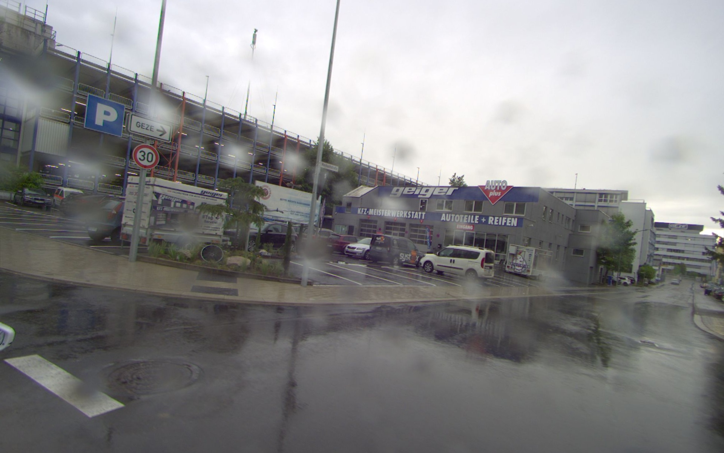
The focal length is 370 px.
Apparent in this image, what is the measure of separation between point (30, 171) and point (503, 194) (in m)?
48.0

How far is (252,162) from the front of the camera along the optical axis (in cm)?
5293

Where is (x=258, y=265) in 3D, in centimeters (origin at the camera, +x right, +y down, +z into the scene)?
(-294, 78, 1041)

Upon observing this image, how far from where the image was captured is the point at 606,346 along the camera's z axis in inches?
310

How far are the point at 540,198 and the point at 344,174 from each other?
29.7 metres

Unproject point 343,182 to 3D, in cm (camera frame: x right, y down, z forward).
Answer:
(-322, -836, 5974)

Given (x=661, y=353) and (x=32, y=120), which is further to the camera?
(x=32, y=120)

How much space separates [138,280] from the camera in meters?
7.61

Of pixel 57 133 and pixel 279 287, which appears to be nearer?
pixel 279 287

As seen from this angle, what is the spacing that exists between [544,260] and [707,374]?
30728 mm

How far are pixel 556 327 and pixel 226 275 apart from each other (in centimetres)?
842

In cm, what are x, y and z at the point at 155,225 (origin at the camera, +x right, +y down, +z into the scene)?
(-590, -29, 1057)

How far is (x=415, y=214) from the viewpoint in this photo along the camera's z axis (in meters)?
46.2

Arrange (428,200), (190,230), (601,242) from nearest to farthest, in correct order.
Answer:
(190,230), (428,200), (601,242)

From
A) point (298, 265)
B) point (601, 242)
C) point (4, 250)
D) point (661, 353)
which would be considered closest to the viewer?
point (661, 353)

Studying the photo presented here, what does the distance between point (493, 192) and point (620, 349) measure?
38118 mm

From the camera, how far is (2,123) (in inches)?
1442

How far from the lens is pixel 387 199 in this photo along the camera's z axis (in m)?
54.3

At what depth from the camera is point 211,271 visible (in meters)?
9.37

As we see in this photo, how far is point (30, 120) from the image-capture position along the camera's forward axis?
3644cm

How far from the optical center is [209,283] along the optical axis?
8.33 metres

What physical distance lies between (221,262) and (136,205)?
3234mm

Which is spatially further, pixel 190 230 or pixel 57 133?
pixel 57 133
